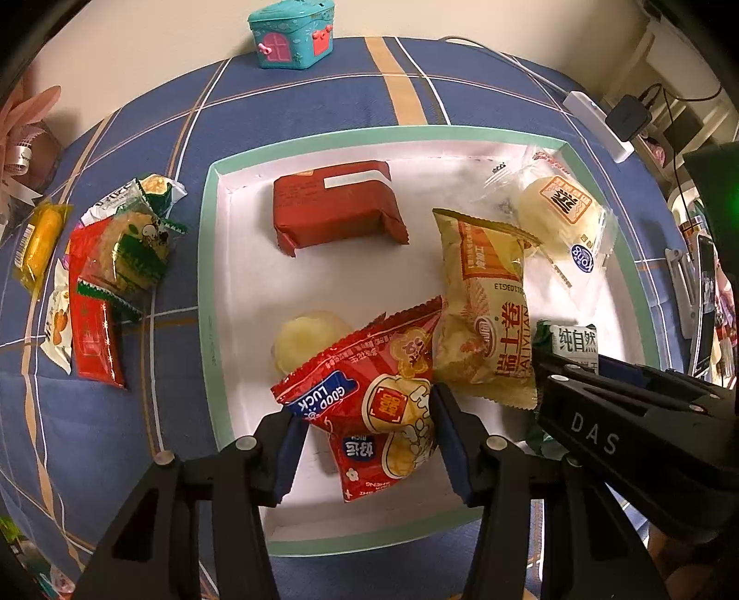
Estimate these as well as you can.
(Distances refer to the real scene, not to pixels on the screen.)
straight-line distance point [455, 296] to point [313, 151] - 12.9 centimetres
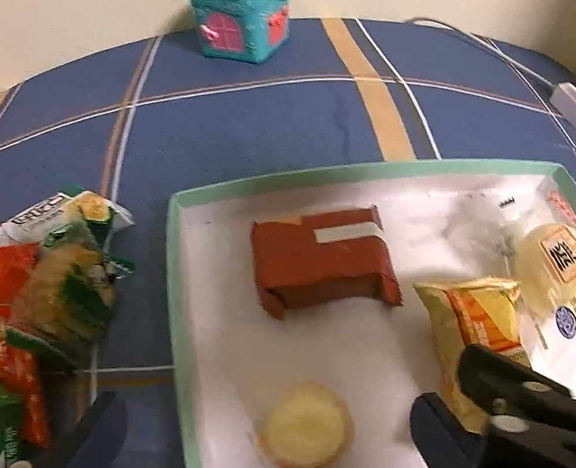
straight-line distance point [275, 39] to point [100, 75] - 18.5 centimetres
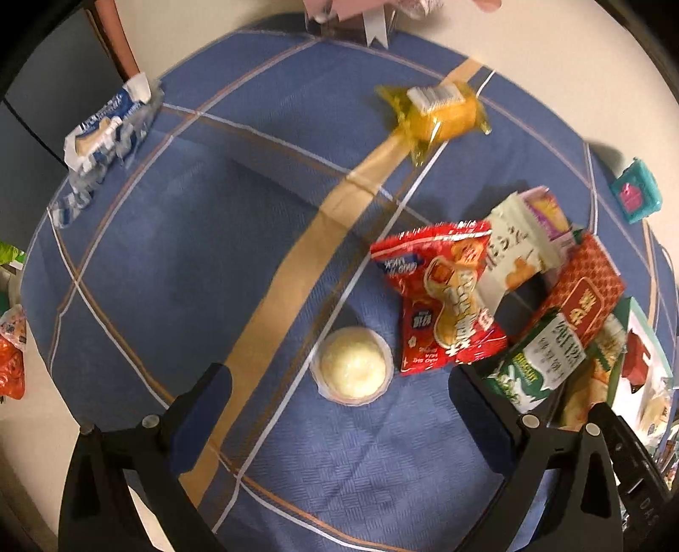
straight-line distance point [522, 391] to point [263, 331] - 16.4 centimetres
